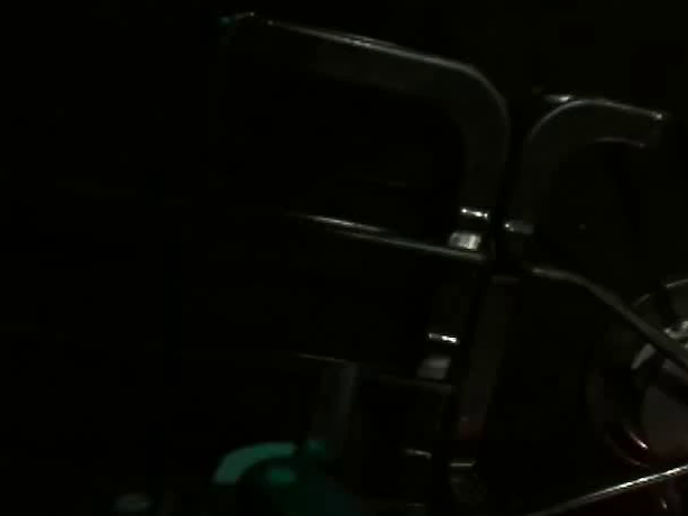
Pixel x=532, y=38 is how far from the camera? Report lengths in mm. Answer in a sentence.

The distance from the camera to pixel x=532, y=38 is 295 millimeters.

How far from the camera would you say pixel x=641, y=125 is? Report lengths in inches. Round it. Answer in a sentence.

The z-distance from the camera to pixel x=641, y=125 is 12 inches.

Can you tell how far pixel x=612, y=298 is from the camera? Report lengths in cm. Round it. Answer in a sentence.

Measured from the camera, pixel x=612, y=298 is 30 centimeters away.

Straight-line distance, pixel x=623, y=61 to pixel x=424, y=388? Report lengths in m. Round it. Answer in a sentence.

The estimated distance from pixel x=424, y=388 to pixel x=623, y=61 is 0.14 meters.

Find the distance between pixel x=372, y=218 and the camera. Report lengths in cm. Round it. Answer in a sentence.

The distance from the camera to pixel x=372, y=218 is 30 centimeters.

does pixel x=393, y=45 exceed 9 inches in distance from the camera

Yes.

